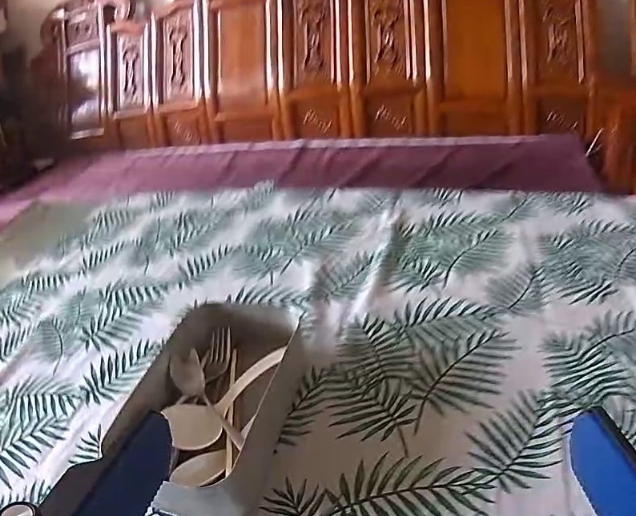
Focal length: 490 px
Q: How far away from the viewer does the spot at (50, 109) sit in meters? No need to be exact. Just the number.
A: 1.77
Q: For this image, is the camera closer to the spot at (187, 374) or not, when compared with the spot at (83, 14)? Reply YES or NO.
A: YES.
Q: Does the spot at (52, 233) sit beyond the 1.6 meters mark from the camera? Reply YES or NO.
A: NO.
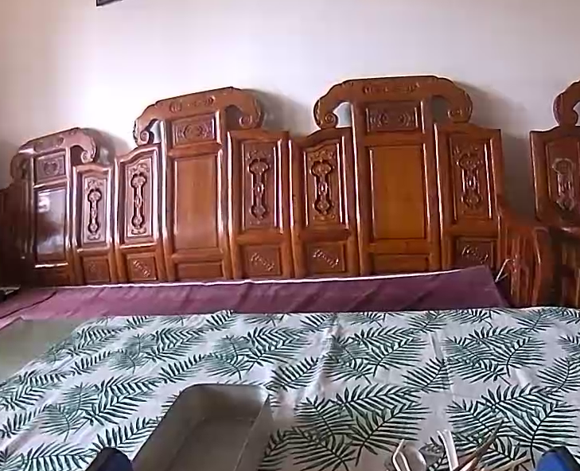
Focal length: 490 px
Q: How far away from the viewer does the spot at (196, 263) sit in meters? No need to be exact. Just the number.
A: 1.73
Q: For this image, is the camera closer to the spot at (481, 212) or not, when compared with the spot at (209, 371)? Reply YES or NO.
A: NO.
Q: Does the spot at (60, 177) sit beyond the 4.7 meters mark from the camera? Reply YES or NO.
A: NO.
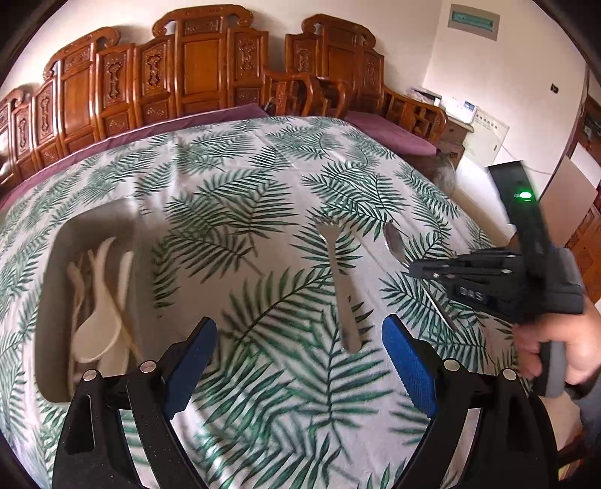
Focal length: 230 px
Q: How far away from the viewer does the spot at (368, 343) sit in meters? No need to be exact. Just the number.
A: 0.19
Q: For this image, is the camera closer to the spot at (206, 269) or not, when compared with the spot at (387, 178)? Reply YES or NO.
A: YES.
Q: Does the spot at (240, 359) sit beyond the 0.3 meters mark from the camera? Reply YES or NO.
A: NO.
